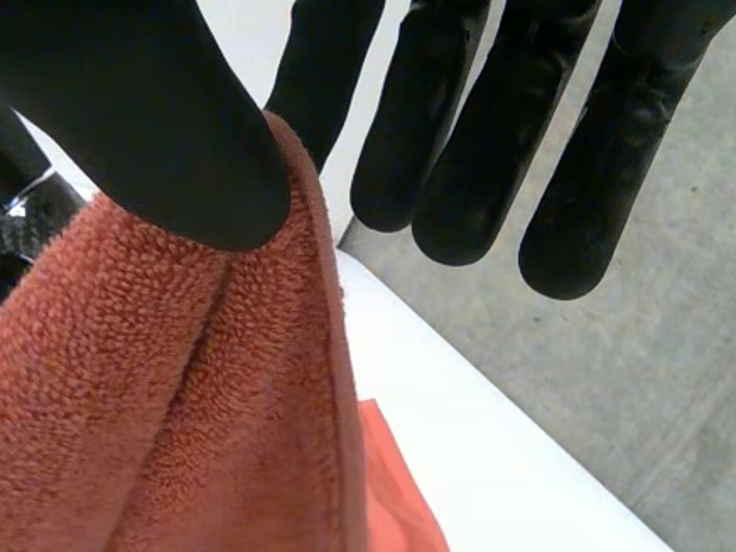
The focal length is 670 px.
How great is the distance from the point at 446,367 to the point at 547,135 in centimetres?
31.9

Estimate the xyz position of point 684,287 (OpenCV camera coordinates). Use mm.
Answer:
(335, 12, 705)

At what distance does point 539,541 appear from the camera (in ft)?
1.906

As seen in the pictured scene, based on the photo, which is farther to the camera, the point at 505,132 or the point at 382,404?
the point at 382,404

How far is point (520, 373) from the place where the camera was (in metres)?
0.826

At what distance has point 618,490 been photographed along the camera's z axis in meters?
0.721

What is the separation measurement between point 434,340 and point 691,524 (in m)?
0.367

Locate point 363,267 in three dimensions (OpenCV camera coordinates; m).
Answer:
(-0.007, -0.013, 1.035)

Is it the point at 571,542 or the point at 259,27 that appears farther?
the point at 259,27

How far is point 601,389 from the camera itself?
75.3 centimetres

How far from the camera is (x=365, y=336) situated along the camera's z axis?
809mm

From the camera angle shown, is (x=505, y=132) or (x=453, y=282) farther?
(x=453, y=282)

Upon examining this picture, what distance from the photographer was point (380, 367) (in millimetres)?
751

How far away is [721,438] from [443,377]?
11.77 inches

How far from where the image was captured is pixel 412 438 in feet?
2.112

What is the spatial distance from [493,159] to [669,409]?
663 millimetres

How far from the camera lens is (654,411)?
0.709 m
